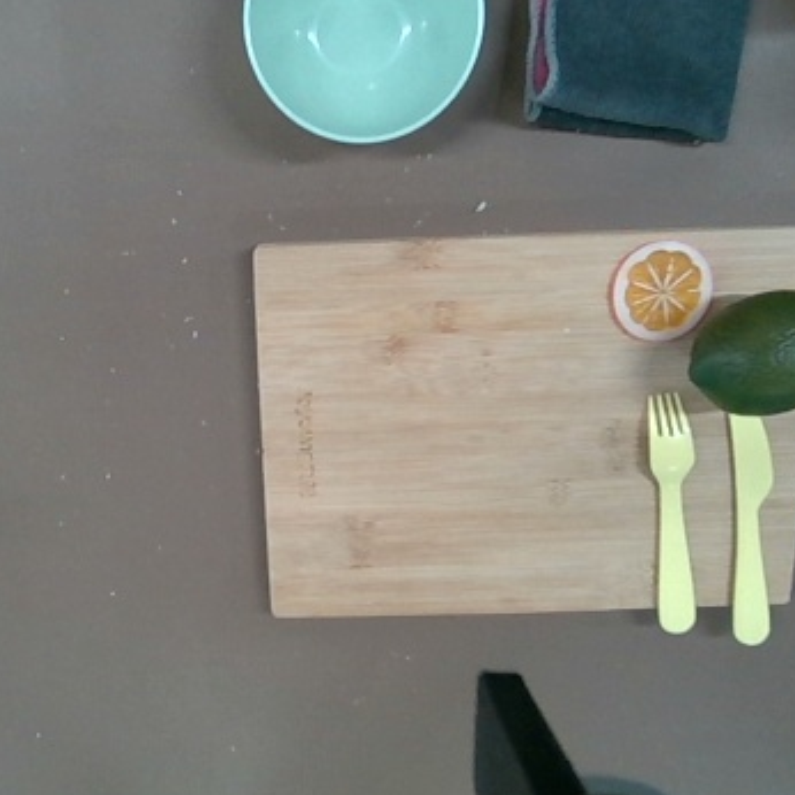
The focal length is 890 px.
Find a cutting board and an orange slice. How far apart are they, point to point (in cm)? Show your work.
Cutting board: at (456, 387), depth ~ 52.7 cm
Orange slice: at (660, 283), depth ~ 50.3 cm
Offset in the image plane ~ 12.7 cm
Depth offset = 52.7 - 50.3 = 2.4 cm
Total distance = sqrt(offset in the image plane**2 + depth offset**2) = sqrt(12.7**2 + 2.4**2) = 12.9 cm
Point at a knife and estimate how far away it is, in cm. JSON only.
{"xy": [747, 433], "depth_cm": 52.5}
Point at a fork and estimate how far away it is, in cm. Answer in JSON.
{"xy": [672, 440], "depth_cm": 52.0}
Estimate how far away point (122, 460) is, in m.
0.56
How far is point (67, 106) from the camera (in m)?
0.51
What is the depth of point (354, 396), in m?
0.53
